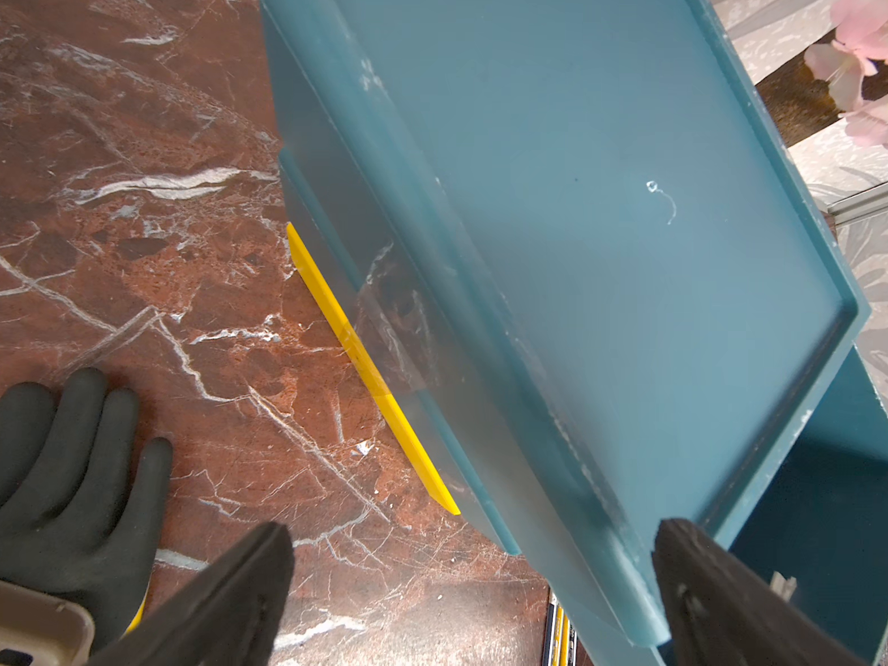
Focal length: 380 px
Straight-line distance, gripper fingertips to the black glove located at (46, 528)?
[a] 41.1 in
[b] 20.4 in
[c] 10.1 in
[c] 10.1 in
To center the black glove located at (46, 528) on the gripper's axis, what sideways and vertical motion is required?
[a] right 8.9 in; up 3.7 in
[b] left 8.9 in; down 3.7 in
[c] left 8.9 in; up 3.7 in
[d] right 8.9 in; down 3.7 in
[b] left 8.9 in; down 3.7 in
